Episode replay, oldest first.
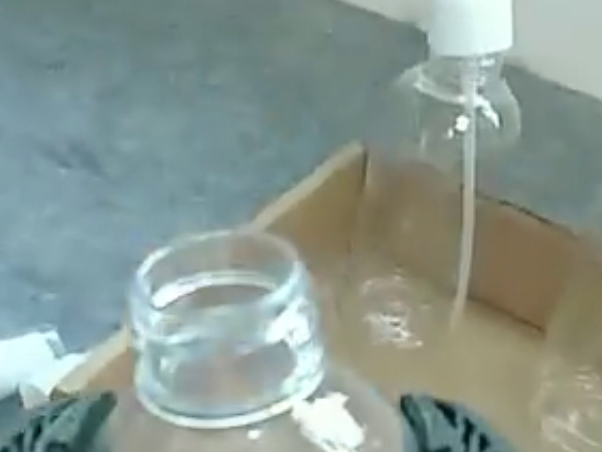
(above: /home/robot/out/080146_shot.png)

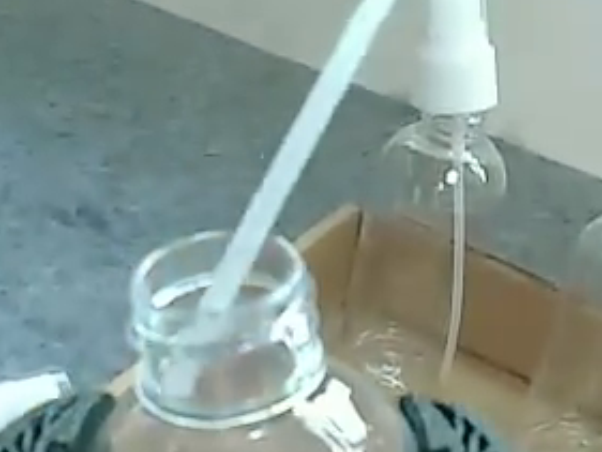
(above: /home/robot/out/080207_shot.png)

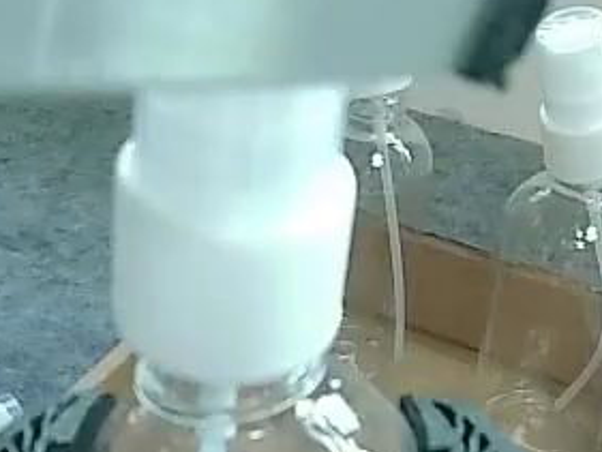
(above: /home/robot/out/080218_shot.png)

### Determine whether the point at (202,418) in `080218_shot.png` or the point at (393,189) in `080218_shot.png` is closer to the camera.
The point at (202,418) in `080218_shot.png` sits closer.

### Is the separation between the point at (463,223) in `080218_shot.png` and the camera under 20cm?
no

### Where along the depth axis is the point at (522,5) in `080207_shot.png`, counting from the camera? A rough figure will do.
48cm or so.

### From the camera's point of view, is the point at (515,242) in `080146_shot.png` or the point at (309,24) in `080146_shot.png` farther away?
The farther one is the point at (309,24) in `080146_shot.png`.

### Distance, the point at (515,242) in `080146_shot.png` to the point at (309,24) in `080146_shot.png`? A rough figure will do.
About 21cm.

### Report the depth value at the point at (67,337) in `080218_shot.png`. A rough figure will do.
Roughly 35cm.

